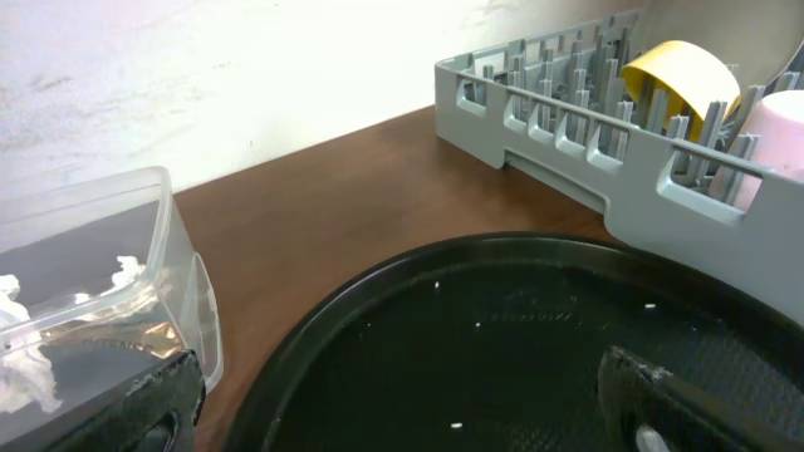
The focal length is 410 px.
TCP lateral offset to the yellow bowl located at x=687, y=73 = 10.9 inches right
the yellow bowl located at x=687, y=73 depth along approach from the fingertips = 13.7 inches
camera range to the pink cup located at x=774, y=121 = 12.0 inches
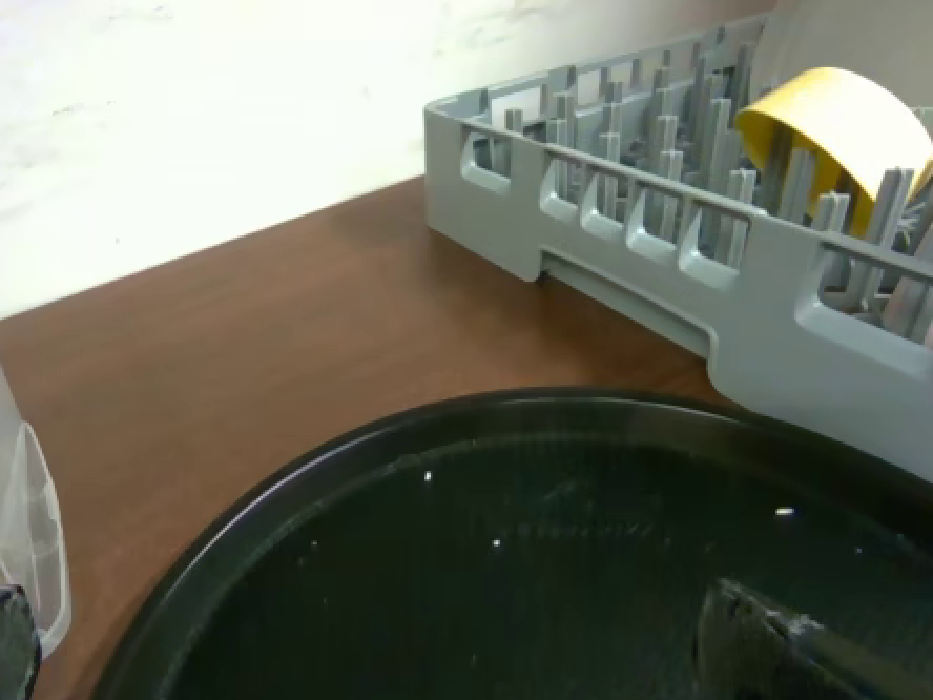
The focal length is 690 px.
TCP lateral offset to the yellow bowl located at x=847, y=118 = 10.9 inches right
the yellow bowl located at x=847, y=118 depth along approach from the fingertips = 13.8 inches
